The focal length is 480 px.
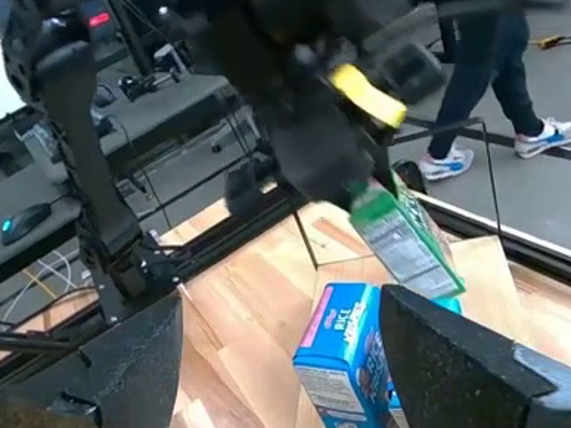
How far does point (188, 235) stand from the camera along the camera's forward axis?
856 mm

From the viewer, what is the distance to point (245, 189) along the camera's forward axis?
369 mm

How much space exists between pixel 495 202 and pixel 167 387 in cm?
217.0

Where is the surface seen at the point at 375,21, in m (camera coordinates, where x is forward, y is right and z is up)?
(0.284, 0.051, 0.111)

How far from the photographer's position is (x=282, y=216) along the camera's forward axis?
2.597 ft

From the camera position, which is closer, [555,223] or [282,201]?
[282,201]

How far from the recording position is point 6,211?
114.4 centimetres

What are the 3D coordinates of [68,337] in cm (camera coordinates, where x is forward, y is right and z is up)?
(68.5, -32.6, -18.5)

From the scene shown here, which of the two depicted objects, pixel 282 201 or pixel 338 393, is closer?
pixel 338 393

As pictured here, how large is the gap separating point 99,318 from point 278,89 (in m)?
0.540

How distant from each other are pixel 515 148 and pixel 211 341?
2.175 m

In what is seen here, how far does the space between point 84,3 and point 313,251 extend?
436 millimetres

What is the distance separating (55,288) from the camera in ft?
8.570

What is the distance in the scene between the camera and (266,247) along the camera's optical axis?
2.432ft

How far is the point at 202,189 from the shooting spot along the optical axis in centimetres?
314.5

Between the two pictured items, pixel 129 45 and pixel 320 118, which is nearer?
pixel 320 118

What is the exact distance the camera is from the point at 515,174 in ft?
7.239

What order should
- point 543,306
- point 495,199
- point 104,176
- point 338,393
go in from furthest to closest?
point 495,199
point 104,176
point 543,306
point 338,393

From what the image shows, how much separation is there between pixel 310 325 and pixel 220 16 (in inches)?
8.19

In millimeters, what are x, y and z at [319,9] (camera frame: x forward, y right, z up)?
(273, 18, 115)

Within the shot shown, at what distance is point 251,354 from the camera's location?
1.852 ft

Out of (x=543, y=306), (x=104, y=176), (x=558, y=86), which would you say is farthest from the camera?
(x=558, y=86)

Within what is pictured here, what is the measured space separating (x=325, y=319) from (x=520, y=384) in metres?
0.264
